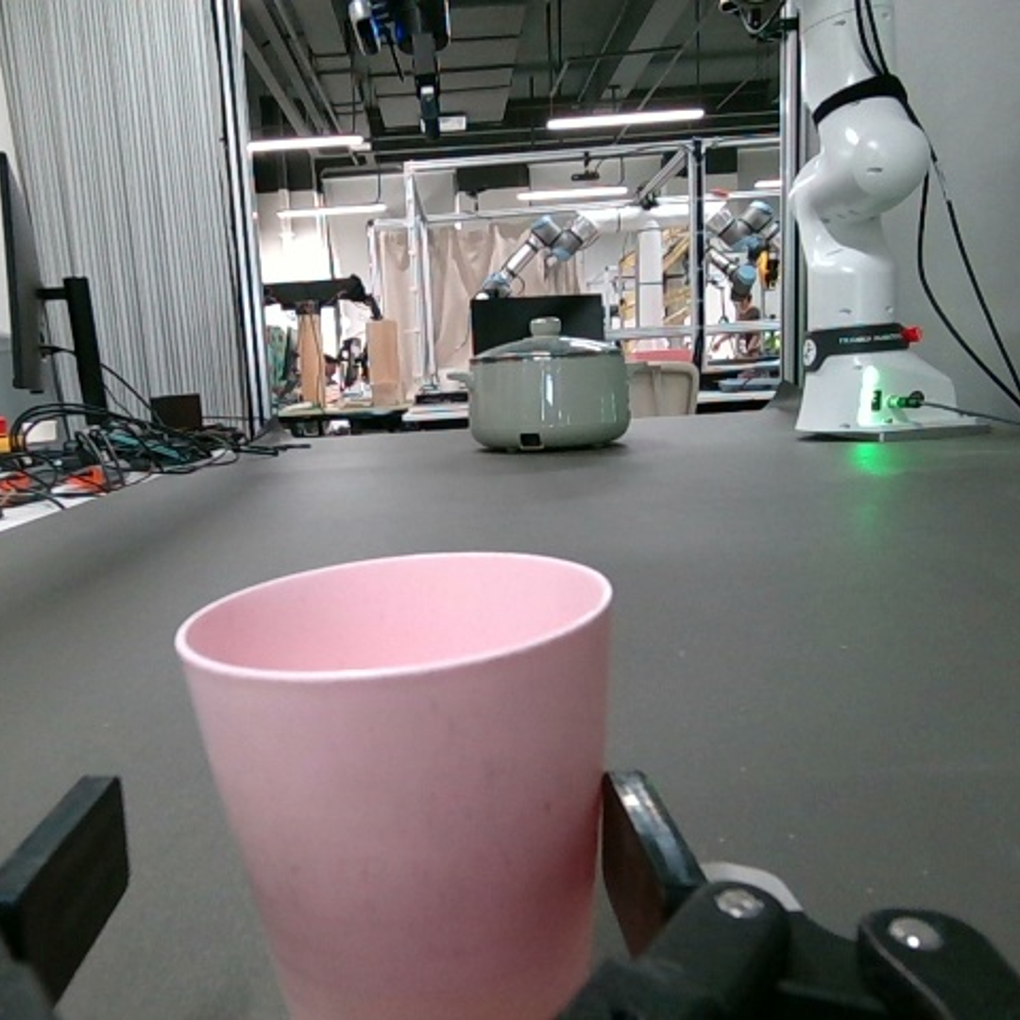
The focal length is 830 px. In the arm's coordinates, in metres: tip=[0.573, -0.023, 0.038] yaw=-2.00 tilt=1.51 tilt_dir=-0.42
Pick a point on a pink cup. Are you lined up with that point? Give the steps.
Pink cup: pixel (402, 710)
Where the gripper would land, going straight down: (384, 980)
Offset right in the image ≈ 0.011 m
Offset up in the image ≈ -0.046 m, after correcting for the viewing angle (in raw pixels, the point is above the landing spot)
Image right, in the arm's axes = (cos(yaw), sin(yaw)) = (cos(-2.00), sin(-2.00)) = (-0.416, -0.909)
Image up, in the arm's axes = (-sin(yaw), cos(yaw)) = (0.909, -0.416)
Move = offset right × image right + offset up × image up = 0.011 × (-0.416, -0.909) + (-0.046) × (0.909, -0.416) = (-0.046, 0.009) m
Goal = tip + move = (0.573, -0.023) + (-0.046, 0.009) = (0.527, -0.014) m
Length of the move = √((-0.046)² + 0.009²) = 0.047 m
Lined up (within 0.02 m)? 0.047 ≥ 0.02, so no
